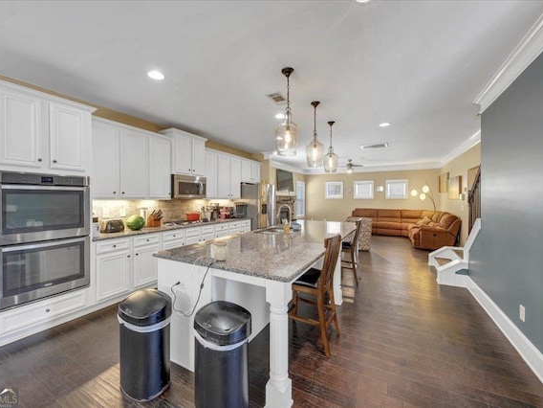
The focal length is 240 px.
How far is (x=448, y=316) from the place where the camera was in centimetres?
288

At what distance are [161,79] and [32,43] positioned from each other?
1.01 meters

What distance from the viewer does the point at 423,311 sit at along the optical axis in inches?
117

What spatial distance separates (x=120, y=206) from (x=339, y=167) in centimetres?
778

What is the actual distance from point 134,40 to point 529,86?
3358 millimetres

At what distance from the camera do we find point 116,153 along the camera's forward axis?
327cm

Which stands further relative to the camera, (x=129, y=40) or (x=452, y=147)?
(x=452, y=147)

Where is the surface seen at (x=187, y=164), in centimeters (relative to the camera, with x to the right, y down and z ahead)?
(-152, -72, 438)

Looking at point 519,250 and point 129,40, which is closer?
point 129,40

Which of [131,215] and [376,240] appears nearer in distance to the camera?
[131,215]

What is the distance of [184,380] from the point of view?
1813 mm

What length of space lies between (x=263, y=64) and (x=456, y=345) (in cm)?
319

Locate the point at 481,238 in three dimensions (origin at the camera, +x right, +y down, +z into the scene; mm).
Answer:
(2748, 458, 3299)

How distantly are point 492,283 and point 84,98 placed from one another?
546 cm

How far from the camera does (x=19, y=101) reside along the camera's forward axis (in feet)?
7.31

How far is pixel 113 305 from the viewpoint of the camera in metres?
3.04

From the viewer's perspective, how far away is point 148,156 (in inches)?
146

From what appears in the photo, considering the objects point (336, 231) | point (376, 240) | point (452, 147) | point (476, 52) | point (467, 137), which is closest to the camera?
point (476, 52)

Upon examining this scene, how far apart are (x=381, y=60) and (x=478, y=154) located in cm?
410

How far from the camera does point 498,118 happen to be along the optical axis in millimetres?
2758

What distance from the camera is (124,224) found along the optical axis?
11.7 feet

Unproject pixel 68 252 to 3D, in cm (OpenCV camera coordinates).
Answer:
(-217, 51, 254)

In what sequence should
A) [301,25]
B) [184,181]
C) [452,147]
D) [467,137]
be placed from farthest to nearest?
[452,147], [467,137], [184,181], [301,25]
